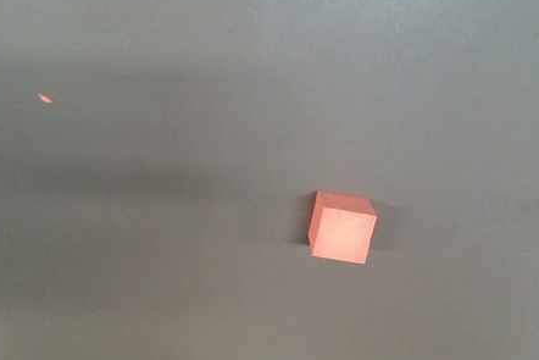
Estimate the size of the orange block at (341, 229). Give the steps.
Actual span ≈ 7.8 cm
Opposite edges: (336, 259), (348, 195)
Span in pixels = √((348 − 336)² + (259 − 195)²) = 65 px
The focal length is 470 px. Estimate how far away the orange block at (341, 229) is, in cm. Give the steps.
Depth = focal length × actual span / span in pixels = 470 × 7.8 / 65 = 56.4 cm
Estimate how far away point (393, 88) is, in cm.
52.3
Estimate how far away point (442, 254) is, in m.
0.604
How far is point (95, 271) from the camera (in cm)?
61.2
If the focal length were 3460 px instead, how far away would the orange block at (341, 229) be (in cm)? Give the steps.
Depth = focal length × actual span / span in pixels = 3460 × 7.8 / 65 = 415.2 cm
